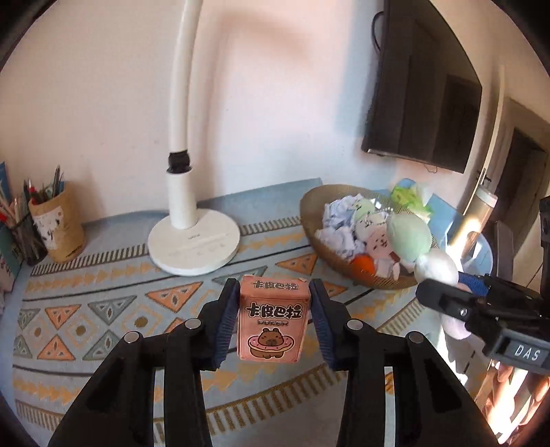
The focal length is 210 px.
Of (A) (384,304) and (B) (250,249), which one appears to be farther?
(B) (250,249)

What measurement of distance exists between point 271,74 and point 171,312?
0.415m

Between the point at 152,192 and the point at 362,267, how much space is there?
0.380 metres

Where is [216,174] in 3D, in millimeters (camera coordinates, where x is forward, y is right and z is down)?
(391, -110, -107)

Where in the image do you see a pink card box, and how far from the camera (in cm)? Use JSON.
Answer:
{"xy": [270, 323], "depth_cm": 10.9}

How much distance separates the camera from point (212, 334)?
7.0 cm

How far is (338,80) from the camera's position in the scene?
14.30 inches

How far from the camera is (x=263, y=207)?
0.449 m

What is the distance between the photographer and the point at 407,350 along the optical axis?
0.056 m

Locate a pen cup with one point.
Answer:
(65, 230)

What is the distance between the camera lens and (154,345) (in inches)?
2.51

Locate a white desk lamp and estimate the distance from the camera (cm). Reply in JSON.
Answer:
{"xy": [194, 240], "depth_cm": 31.6}

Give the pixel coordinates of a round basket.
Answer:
(309, 220)

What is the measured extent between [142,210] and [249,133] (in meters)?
0.257

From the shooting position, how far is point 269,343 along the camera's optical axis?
0.370 feet

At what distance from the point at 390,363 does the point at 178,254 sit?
0.957ft

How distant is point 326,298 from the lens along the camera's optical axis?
0.305ft

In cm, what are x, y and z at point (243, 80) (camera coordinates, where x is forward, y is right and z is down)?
(30.0, -5.1, -26.1)

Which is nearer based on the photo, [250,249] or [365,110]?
[250,249]

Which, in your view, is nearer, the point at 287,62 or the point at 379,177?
the point at 287,62

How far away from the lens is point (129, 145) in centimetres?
28.0
